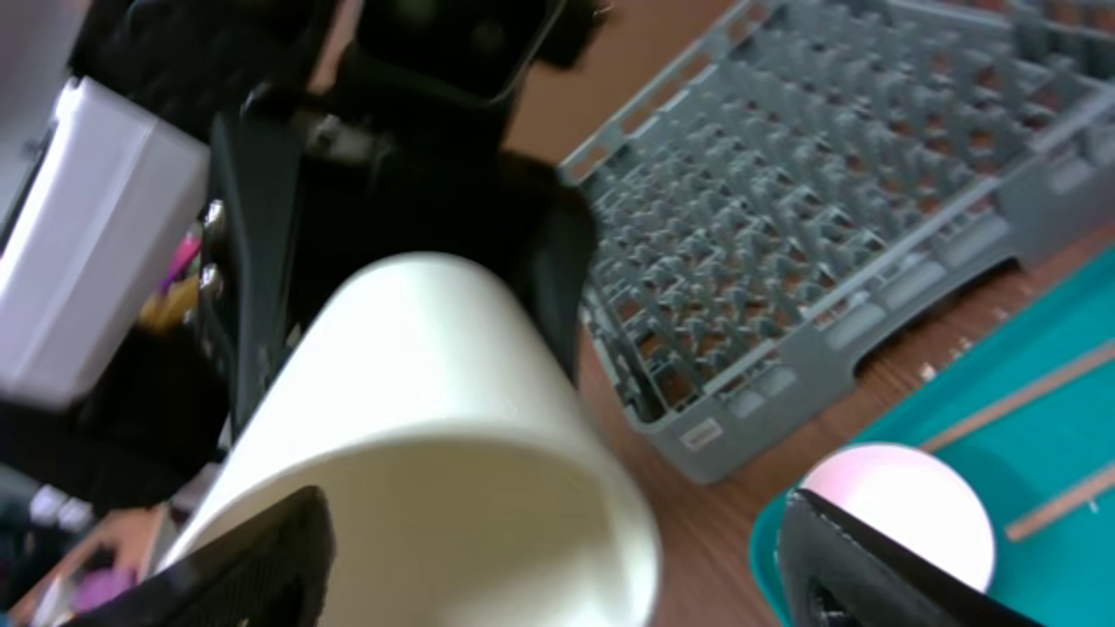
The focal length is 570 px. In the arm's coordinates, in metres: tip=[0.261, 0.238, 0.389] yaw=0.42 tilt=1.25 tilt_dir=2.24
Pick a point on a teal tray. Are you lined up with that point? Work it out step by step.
Teal tray: at (1023, 458)
Where the gripper would land if lowered vertically: (551, 518)
Error right in the picture ≈ 0.104 m
Error up in the picture ≈ 0.144 m
Picture right, in the arm's axes = (cos(yaw), sin(yaw)) = (cos(0.42), sin(0.42)) = (0.913, 0.408)
Picture up, in the arm's axes = (-sin(yaw), cos(yaw)) = (-0.408, 0.913)
Move = error right × picture right + error up × picture up = 0.104 × (0.913, 0.408) + 0.144 × (-0.408, 0.913) = (0.036, 0.174) m
Goal = tip + move = (0.261, 0.238) + (0.036, 0.174) = (0.297, 0.412) m
Distance to move = √(0.036² + 0.174²) = 0.178 m
Lined up (within 0.02 m)? 0.178 ≥ 0.02, so no
